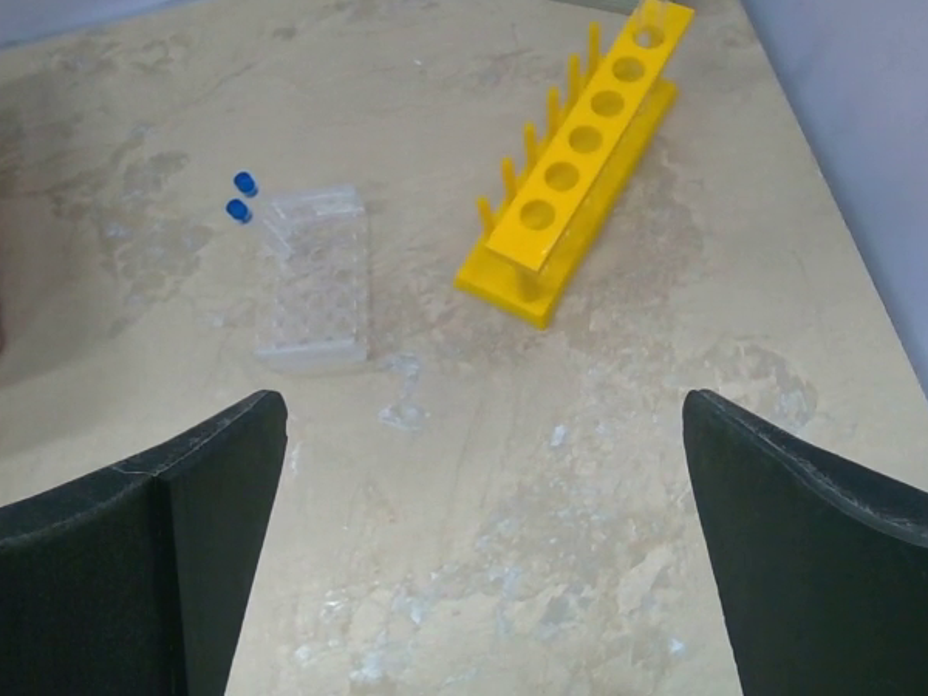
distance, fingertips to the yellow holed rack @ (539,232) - 0.281 metres
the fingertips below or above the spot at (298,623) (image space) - Above
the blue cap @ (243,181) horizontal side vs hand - Left
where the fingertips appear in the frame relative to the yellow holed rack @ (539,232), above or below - Below
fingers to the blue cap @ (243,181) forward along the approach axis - 0.290 metres
